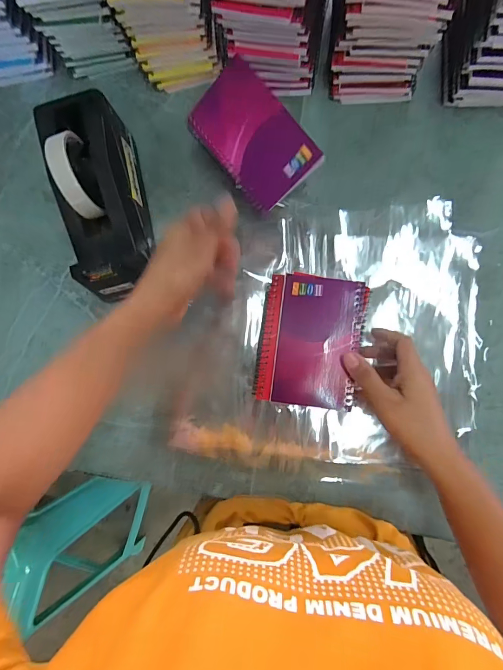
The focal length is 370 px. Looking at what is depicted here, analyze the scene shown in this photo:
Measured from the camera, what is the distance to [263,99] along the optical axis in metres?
0.356

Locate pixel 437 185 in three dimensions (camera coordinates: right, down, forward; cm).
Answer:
(21.0, -16.9, 41.8)

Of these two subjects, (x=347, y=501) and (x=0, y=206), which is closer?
(x=347, y=501)

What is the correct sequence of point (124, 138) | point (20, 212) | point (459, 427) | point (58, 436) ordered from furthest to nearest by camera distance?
point (20, 212), point (124, 138), point (459, 427), point (58, 436)

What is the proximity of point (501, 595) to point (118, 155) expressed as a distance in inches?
20.74

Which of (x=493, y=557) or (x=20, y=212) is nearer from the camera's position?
(x=493, y=557)

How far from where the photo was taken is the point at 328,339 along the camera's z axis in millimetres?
370

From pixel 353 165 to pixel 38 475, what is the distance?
0.445 metres

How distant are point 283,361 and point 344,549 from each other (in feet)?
0.564

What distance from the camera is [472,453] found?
385 millimetres

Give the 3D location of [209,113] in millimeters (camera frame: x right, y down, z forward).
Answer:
(-43, -228, 379)

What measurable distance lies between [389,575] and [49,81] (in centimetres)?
66.8

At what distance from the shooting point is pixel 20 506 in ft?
0.889

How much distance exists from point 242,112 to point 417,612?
0.416 m

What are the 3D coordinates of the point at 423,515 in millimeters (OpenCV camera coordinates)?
(181, 190, 388)

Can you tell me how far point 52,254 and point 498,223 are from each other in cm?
52.7

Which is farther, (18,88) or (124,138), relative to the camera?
(18,88)

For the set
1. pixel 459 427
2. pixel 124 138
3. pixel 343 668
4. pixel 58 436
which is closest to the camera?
pixel 343 668

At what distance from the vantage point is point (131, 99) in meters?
0.483

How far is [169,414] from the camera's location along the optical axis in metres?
0.440

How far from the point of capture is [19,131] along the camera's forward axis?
503 millimetres

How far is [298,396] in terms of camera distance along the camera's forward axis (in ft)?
1.215

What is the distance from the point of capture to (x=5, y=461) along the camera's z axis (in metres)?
0.256
